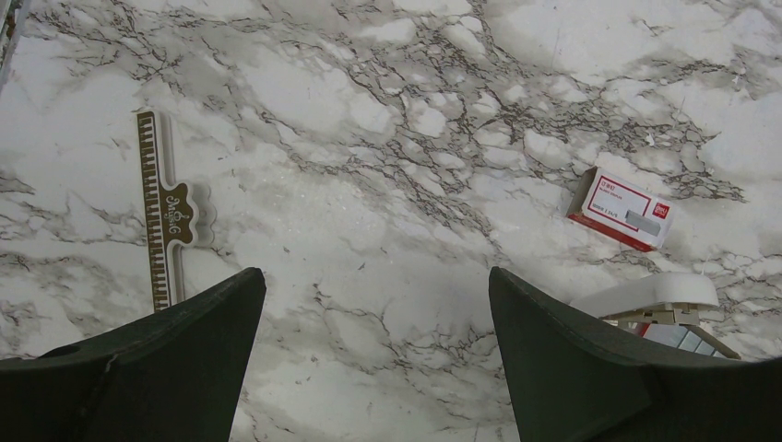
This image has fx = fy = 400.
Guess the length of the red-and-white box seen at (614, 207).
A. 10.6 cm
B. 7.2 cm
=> B. 7.2 cm
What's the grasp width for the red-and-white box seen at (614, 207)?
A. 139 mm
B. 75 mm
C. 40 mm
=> C. 40 mm
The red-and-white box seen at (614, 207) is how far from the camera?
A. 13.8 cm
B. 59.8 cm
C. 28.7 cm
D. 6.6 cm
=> C. 28.7 cm
